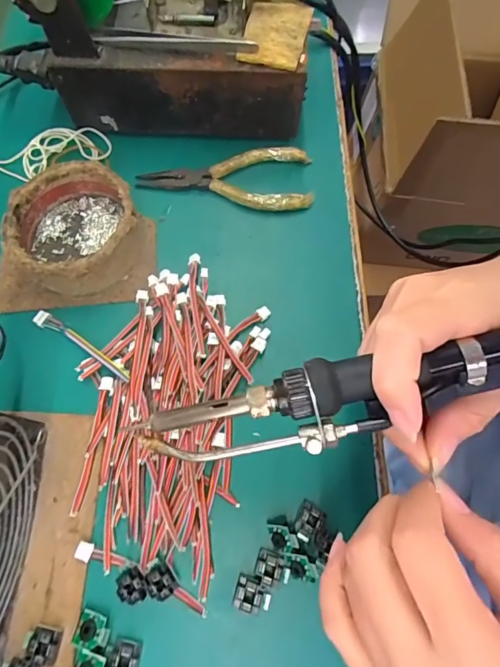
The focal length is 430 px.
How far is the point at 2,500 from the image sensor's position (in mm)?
217

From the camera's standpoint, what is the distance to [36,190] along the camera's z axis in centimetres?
27.9

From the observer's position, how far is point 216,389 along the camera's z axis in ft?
0.881

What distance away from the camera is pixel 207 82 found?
0.275m

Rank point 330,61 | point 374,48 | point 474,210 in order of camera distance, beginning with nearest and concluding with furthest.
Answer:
point 330,61, point 474,210, point 374,48

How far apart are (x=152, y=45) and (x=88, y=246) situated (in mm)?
145

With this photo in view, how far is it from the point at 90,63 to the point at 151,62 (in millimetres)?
42

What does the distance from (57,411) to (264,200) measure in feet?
0.650

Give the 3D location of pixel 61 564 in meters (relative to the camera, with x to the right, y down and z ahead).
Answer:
(-0.103, 0.123, 0.252)

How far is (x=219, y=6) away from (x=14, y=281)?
0.803ft

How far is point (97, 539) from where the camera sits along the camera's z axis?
256 millimetres

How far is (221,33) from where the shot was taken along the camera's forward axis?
10.89 inches

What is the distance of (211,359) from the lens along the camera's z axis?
27.7cm

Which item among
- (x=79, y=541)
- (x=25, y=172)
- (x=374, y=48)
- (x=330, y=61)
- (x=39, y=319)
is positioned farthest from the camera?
(x=374, y=48)

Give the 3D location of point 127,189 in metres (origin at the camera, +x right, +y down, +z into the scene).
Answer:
(-0.082, -0.097, 0.275)

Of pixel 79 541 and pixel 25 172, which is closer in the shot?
pixel 79 541

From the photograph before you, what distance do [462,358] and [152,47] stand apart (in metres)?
0.267

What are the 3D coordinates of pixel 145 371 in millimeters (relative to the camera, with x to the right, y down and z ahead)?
(-64, 21, 266)

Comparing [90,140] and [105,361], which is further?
[90,140]

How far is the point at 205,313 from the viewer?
0.281 metres

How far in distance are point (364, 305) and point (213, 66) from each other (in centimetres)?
19.1

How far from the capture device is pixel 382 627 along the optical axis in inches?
6.71

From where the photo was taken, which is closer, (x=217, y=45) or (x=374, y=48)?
(x=217, y=45)
